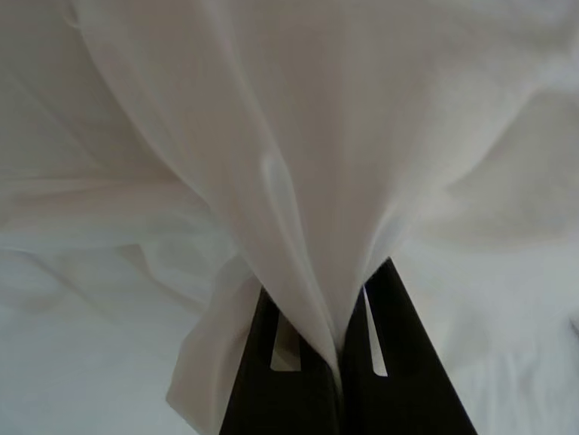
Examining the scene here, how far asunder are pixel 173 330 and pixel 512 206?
0.34 metres

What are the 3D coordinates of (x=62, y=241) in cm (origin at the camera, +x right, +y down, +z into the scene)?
(-13.5, 1.4, 28.6)

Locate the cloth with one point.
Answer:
(309,118)

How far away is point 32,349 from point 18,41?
0.20 meters

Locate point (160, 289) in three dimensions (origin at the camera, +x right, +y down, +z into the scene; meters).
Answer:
(-0.086, 0.048, 0.321)

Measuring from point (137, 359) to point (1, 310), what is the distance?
0.08 metres

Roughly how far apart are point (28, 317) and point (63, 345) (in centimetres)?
2.6

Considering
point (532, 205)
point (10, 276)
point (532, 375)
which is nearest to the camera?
point (10, 276)

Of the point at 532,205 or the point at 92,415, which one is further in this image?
the point at 532,205

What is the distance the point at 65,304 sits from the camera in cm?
29.0

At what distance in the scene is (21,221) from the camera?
0.914ft

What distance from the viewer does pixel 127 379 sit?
0.990 ft

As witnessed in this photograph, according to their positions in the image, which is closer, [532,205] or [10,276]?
[10,276]

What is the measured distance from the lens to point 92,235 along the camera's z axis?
0.938ft

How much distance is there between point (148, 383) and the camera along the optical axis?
0.31 m

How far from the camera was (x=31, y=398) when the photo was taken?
0.916ft

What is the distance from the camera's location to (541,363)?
691 millimetres

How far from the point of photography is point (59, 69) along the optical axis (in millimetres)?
324
